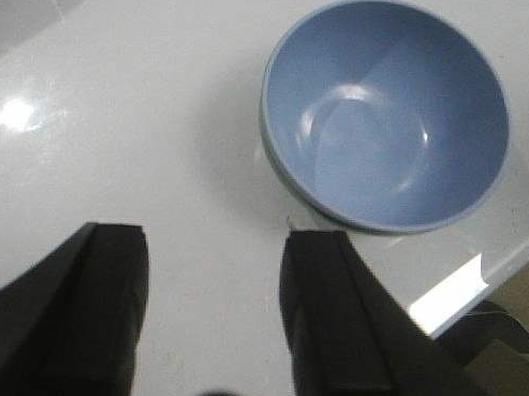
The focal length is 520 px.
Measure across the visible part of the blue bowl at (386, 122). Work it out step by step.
Physical size ≈ 13.3 cm
Edges: (261, 115), (508, 115)
Apparent size = 508 − 261 = 247 px
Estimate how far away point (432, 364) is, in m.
0.075
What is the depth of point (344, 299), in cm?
9.0
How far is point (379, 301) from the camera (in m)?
0.089
